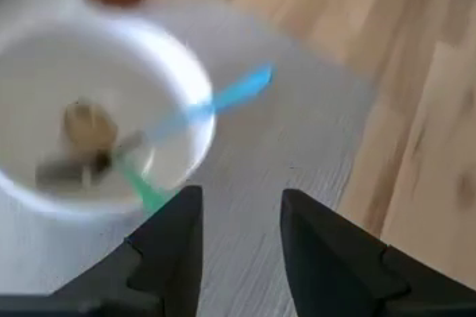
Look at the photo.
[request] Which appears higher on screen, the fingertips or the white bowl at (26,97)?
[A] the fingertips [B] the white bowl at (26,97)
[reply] [B]
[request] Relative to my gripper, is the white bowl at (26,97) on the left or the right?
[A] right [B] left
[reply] [B]
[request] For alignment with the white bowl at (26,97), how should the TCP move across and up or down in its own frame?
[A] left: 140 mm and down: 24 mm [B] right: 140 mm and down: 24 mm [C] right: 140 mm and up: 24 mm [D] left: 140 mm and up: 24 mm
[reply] [A]
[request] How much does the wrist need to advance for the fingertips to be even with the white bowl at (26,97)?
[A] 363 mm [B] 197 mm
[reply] [B]
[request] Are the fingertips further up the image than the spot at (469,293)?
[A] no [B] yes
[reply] [B]
